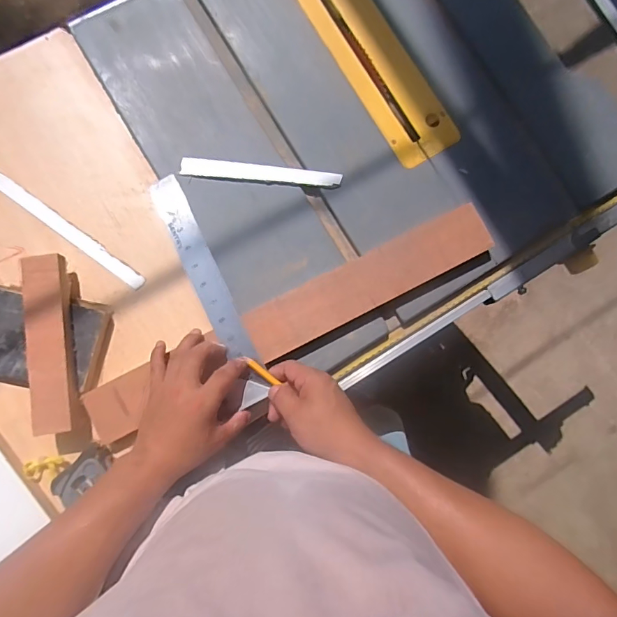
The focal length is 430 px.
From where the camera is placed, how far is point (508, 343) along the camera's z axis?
1437mm

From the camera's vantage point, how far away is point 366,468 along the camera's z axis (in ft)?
1.368

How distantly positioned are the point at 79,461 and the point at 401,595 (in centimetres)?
40.1

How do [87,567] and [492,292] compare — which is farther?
[492,292]

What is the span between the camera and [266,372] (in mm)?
498

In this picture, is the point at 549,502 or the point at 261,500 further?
the point at 549,502

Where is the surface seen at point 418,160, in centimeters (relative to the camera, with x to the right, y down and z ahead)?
(15.0, -20.3, 58.7)

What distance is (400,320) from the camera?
1.853ft

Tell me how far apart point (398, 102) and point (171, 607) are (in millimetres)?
612

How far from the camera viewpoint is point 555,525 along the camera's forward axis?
4.120 ft

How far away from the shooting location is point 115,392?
0.508m

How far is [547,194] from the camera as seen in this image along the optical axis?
0.597 m

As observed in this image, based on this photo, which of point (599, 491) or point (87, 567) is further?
point (599, 491)

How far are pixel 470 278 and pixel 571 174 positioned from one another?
20.7 cm

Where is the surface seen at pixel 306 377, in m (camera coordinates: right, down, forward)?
(-0.002, 0.075, 0.464)

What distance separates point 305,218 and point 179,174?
0.574 ft

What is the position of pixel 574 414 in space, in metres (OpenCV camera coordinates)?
(0.829, 0.330, 1.342)

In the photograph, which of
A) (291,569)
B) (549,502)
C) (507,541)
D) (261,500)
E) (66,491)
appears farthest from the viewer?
(549,502)

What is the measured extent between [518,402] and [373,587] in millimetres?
1291

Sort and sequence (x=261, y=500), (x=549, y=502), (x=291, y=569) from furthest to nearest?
(x=549, y=502)
(x=261, y=500)
(x=291, y=569)

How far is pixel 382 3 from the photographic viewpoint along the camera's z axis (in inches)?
24.64

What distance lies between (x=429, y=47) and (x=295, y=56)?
19.5cm

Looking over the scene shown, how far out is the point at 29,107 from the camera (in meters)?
0.551
